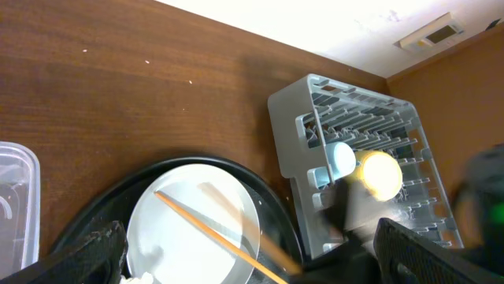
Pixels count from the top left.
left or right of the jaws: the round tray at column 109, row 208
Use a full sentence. Relative to the end effector, the round tray at column 109, row 208 falls on the left.
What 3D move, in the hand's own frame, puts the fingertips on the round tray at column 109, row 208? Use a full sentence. Using the gripper's own axes, the move from the fingertips to the round tray at column 109, row 208 is 16.7 centimetres to the left, 12.7 centimetres down and 16.0 centimetres forward.
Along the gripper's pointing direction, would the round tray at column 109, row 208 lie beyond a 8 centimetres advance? yes
